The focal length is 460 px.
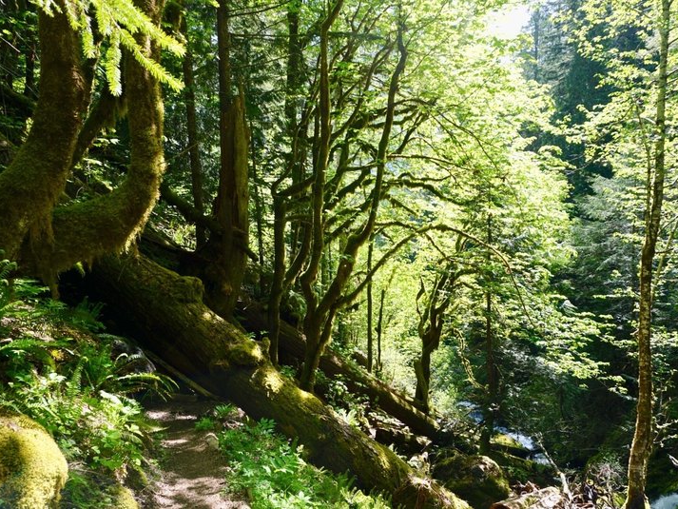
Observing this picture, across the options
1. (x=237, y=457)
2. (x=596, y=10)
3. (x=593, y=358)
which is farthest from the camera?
(x=593, y=358)

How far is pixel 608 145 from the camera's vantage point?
843 centimetres

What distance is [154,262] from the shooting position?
861 cm

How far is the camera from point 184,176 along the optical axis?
11425mm

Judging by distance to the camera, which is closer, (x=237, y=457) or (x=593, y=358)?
(x=237, y=457)

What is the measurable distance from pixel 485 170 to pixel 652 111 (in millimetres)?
3425

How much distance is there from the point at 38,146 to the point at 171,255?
5.35m

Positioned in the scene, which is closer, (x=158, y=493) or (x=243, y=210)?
(x=158, y=493)

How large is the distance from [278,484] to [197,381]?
3035 millimetres

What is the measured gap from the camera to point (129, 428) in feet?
14.1

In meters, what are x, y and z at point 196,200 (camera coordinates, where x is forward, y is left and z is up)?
(9.73, 3.05, 1.16)

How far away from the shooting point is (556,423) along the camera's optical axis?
1579 centimetres

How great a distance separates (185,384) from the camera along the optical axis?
24.9 ft

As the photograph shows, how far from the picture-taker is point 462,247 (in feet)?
48.0

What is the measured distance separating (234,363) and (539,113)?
26.2 feet

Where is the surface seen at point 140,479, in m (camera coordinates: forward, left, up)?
(4.23, 1.85, -2.09)

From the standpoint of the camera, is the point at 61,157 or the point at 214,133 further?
the point at 214,133

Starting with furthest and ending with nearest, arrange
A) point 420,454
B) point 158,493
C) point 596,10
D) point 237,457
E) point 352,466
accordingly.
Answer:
point 420,454, point 596,10, point 352,466, point 237,457, point 158,493

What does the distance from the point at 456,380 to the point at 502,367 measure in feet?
22.3

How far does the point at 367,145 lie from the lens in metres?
10.7

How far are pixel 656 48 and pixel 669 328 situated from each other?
44.6 ft

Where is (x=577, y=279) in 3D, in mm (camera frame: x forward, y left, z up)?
(23981, -12378, -1283)

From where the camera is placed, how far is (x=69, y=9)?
66.3 inches
